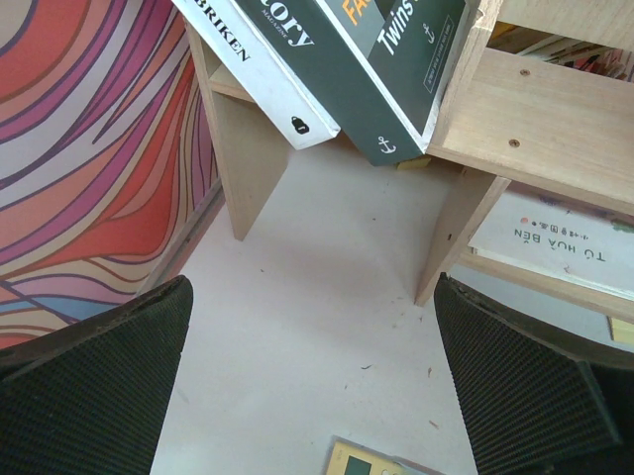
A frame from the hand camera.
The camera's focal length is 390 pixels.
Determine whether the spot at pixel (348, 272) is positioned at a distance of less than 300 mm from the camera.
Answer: no
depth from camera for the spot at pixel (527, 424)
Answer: 84 mm
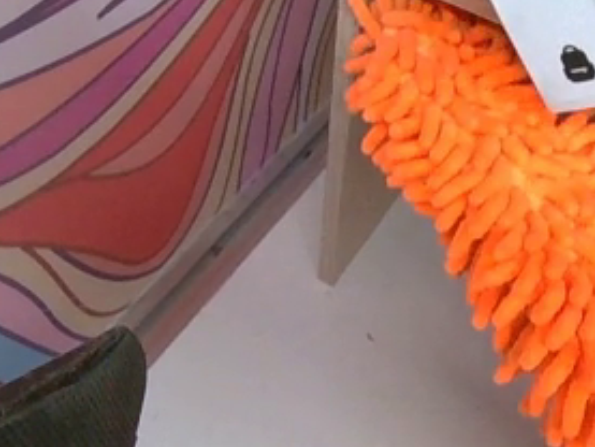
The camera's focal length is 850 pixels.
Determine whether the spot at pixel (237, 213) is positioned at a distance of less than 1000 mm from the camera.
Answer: yes
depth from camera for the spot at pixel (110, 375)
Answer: 136 mm
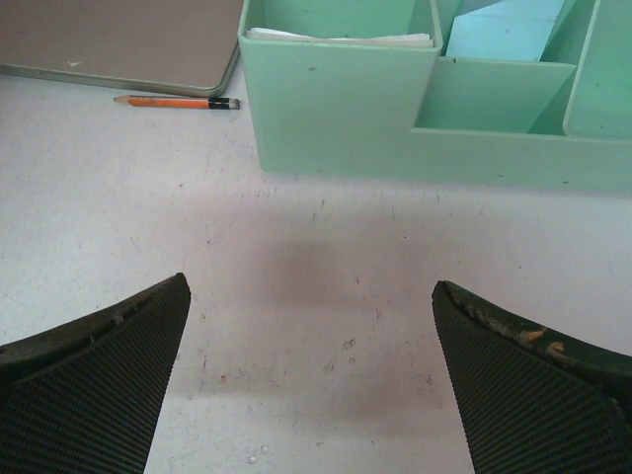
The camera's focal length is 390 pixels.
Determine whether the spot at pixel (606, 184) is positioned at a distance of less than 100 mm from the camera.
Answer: no
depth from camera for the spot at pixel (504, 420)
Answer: 93 mm
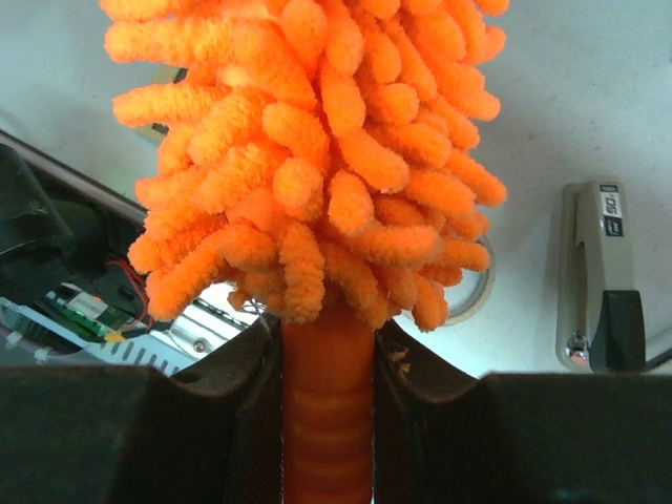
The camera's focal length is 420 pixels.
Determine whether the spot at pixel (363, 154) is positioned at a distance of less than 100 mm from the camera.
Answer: yes
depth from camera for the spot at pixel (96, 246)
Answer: 318 mm
